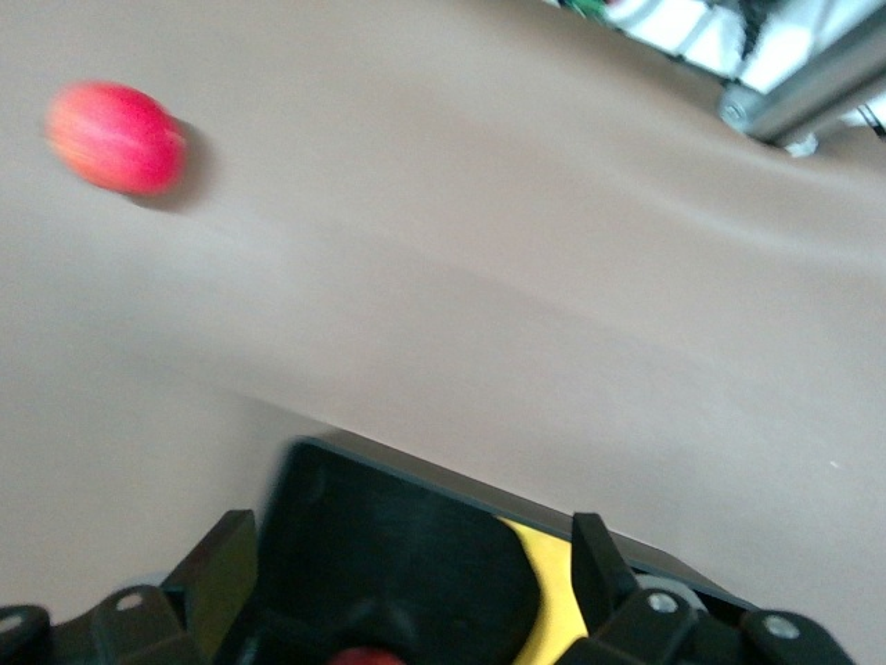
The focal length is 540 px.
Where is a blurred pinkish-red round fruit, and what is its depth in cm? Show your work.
Pixel: (116, 135)
Endpoints: (102, 187), (131, 87)
Size in the image = √((131 − 102)² + (187 − 87)²) = 104 px
Physical size ≈ 7.2 cm
Depth = focal length × physical size ÷ size in the image = 540 × 7.2 ÷ 104 = 37.4 cm
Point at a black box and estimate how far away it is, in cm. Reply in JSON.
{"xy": [393, 534], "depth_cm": 41.7}
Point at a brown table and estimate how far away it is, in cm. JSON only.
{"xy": [526, 277], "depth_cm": 42.6}
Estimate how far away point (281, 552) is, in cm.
41.5
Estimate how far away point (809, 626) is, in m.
0.095
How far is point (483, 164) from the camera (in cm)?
42.7
